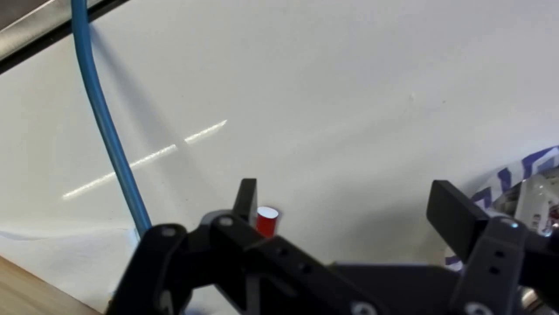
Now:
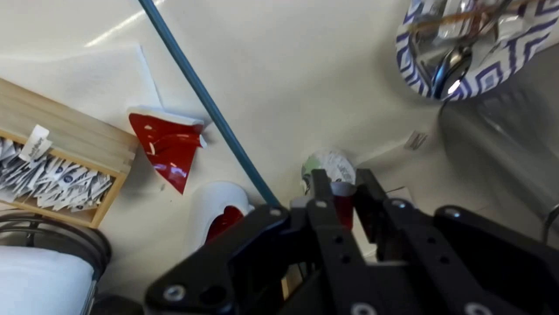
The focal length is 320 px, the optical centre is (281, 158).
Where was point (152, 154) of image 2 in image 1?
out of view
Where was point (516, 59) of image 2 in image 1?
out of view
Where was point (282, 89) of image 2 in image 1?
hidden
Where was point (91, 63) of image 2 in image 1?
[80, 242]
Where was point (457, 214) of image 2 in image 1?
on the gripper
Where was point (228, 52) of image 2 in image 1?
hidden
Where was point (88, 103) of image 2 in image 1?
[69, 281]
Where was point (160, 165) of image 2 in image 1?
out of view
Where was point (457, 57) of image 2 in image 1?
[532, 288]
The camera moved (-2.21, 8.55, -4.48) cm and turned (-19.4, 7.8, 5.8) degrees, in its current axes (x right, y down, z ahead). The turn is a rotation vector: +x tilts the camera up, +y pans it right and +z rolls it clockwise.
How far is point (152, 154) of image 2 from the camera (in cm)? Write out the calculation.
Same point in image 1: out of view, so can't triangulate
Estimated depth ≈ 33.6 cm
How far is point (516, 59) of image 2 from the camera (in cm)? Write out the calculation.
Same point in image 1: out of view, so can't triangulate
Estimated depth ≈ 31.0 cm
